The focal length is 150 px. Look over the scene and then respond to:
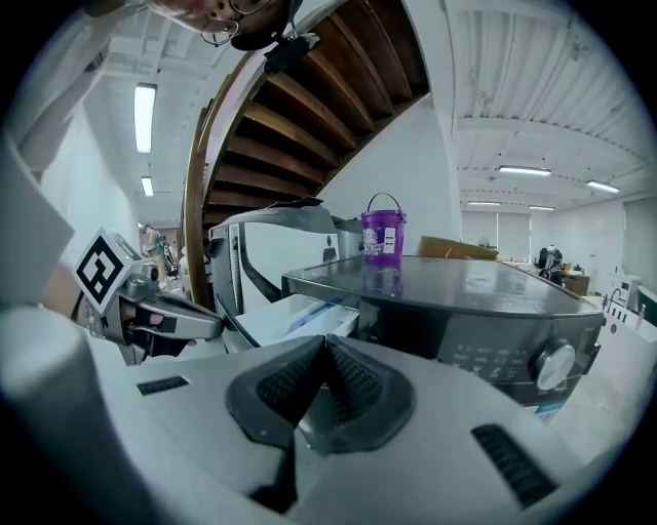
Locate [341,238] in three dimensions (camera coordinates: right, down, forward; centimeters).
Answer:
(9.5, -16.7, 121.5)

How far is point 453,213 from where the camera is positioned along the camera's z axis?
4.032 ft

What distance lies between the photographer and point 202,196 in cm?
112.2

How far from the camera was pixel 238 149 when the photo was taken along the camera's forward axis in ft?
3.035

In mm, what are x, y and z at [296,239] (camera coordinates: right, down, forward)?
(-129, -78, 589)

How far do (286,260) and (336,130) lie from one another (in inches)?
52.75

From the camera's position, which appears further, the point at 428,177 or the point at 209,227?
the point at 209,227

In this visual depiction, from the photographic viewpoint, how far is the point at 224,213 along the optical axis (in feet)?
4.783

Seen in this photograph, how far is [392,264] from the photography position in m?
0.458

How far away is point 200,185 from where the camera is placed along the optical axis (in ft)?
3.564

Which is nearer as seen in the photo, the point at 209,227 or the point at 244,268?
the point at 244,268

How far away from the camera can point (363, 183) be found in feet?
5.217

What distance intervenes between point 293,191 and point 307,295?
172.3 centimetres

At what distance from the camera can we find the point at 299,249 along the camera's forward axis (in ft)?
1.968

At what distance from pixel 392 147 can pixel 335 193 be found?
829mm

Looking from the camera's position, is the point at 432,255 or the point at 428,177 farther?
the point at 428,177

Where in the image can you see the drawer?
[298, 317]

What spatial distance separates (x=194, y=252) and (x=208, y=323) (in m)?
1.453
